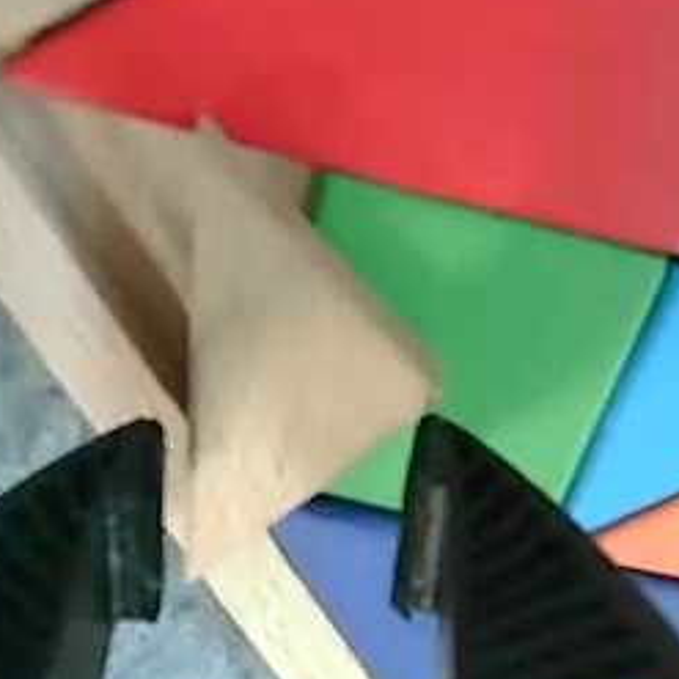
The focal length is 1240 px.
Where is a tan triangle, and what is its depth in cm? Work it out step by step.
Position in the image: (306, 366)
Edges: (191, 353), (421, 353)
Apparent size = 421 − 191 = 230 px
Actual size ≈ 2.3 cm
Distance = focal length × actual size ÷ apparent size = 1240 × 2.3 ÷ 230 = 12.4 cm
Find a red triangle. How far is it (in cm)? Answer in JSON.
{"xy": [518, 9], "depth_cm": 11.1}
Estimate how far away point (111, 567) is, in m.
0.11
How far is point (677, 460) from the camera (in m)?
0.13
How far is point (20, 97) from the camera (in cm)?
12.1
